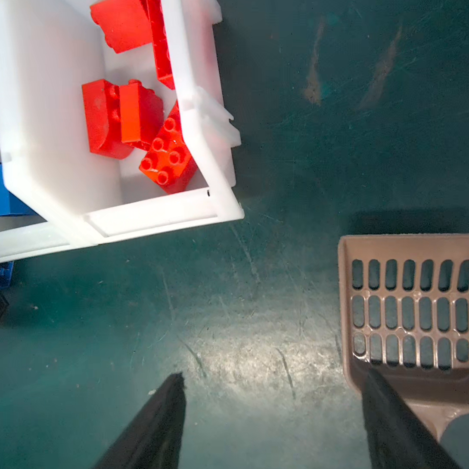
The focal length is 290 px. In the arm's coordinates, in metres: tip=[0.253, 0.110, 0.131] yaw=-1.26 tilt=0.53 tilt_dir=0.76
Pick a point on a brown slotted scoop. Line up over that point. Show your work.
Brown slotted scoop: at (419, 315)
Going straight down, the gripper lands at: (304, 297)
Error right in the picture ≈ 0.078 m
Error up in the picture ≈ -0.007 m
Picture right, in the arm's axes = (cos(yaw), sin(yaw)) = (cos(-1.26), sin(-1.26)) = (0.306, -0.952)
Picture up, in the arm's axes = (-sin(yaw), cos(yaw)) = (0.952, 0.306)
Move = error right · picture right + error up · picture up = 0.078 · (0.306, -0.952) + (-0.007) · (0.952, 0.306) = (0.017, -0.076) m
New position = tip + move = (0.253, 0.110) + (0.017, -0.076) = (0.270, 0.034) m
Length of the move = √(0.017² + (-0.076)²) = 0.078 m
Already lined up (within 0.02 m)? 0.078 ≥ 0.02, so no
